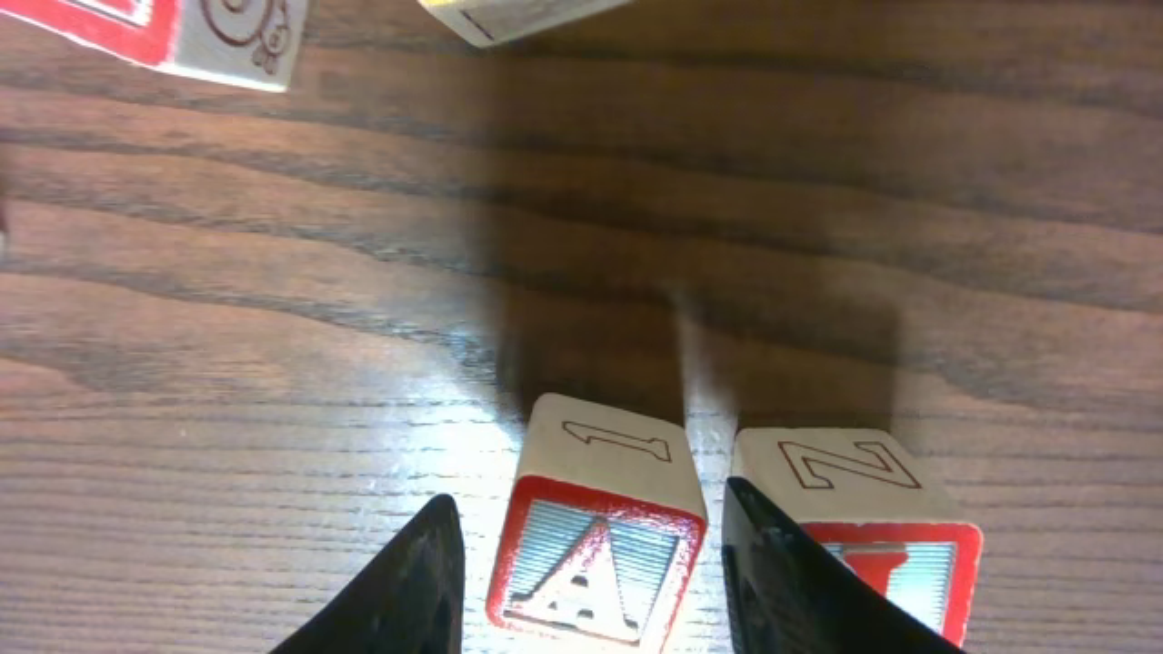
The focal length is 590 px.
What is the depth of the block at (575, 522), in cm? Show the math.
True size: about 2.9 cm
Edges: (509, 506), (698, 552)
Size in the image = sqrt((698 - 509)^2 + (552 - 506)^2) = 195 px
Depth = focal length * true size / size in the image = 590 * 2.9 / 195 = 8.8 cm
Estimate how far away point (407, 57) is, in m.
0.098
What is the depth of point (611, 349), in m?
0.111
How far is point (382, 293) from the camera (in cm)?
11.0
